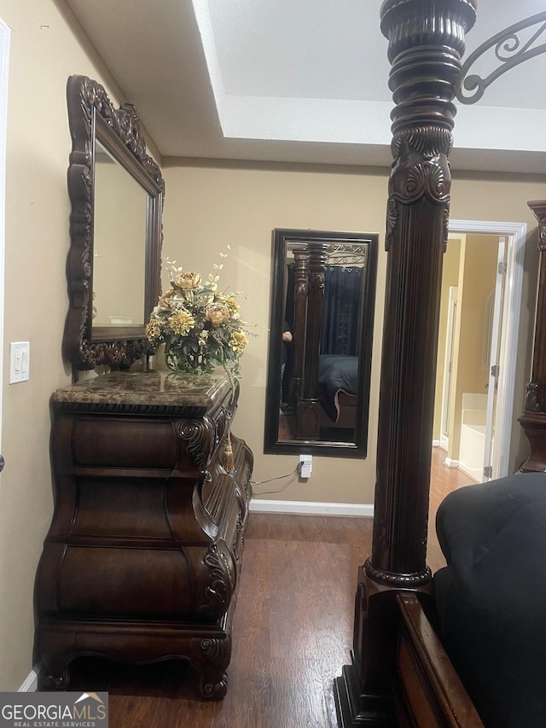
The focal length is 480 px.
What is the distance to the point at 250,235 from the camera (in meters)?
3.28

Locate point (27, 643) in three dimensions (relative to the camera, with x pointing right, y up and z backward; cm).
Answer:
(-81, -93, -160)

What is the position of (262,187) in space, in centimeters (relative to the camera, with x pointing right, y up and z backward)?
(-7, 119, -326)

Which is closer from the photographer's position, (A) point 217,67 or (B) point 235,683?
(B) point 235,683

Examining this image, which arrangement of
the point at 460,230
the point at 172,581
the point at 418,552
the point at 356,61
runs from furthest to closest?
the point at 460,230 → the point at 356,61 → the point at 172,581 → the point at 418,552

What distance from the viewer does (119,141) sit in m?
2.11

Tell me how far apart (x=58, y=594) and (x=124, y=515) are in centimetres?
33

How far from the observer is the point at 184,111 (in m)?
2.51

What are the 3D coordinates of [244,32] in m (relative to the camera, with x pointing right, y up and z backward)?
(-0.13, 1.53, -2.24)

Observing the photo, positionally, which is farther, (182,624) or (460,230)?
(460,230)

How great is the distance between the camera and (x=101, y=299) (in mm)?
2029

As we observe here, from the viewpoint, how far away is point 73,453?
5.51 ft

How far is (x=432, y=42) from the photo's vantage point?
120 centimetres

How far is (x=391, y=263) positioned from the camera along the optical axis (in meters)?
1.34

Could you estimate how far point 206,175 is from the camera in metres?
3.24

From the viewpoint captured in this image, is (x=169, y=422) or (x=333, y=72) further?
(x=333, y=72)

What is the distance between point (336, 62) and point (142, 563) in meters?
2.50

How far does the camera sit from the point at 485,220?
3.33 meters

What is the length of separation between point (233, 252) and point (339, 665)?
96.4 inches

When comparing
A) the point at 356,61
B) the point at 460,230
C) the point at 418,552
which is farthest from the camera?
the point at 460,230

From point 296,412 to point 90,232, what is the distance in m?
2.00

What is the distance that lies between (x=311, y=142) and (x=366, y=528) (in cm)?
247

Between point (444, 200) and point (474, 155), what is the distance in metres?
2.11
